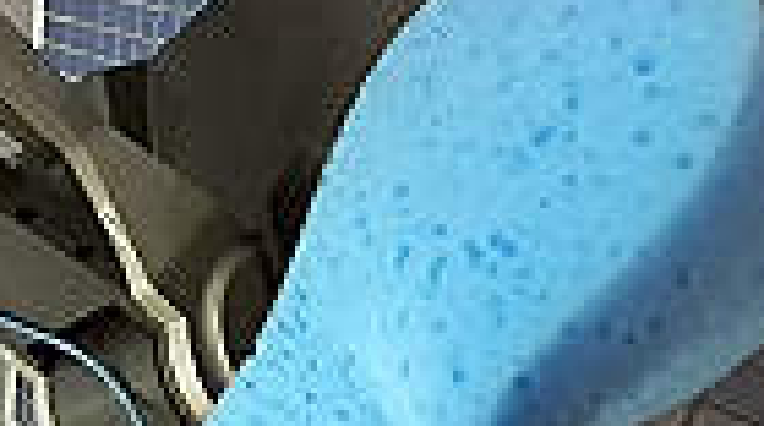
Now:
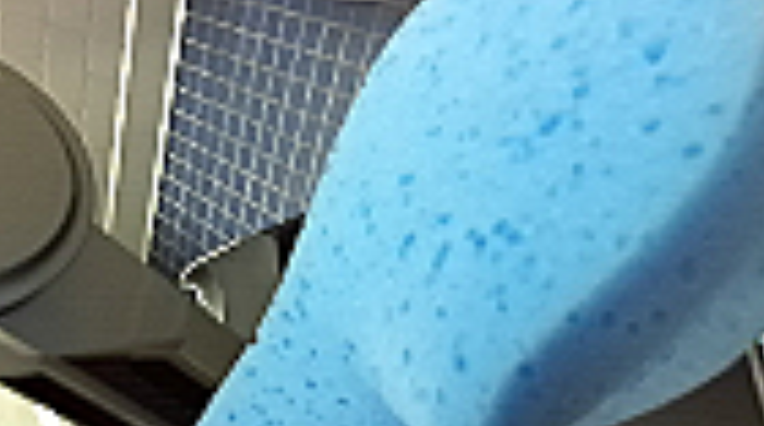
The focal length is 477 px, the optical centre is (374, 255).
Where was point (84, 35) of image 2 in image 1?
out of view
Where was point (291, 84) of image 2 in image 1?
out of view
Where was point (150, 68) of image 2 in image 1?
out of view
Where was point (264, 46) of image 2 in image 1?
out of view
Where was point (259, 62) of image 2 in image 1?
out of view
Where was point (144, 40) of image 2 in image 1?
out of view
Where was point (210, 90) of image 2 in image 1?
out of view
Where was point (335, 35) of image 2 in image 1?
out of view
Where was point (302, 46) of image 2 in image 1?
out of view
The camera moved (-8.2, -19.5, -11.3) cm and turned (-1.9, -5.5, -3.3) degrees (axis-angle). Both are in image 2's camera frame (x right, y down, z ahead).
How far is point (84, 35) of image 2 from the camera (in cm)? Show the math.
Same point in image 1: out of view, so can't triangulate
Depth ~ 93.3 cm
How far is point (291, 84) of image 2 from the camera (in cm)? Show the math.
Same point in image 1: out of view, so can't triangulate
Depth ~ 86.9 cm
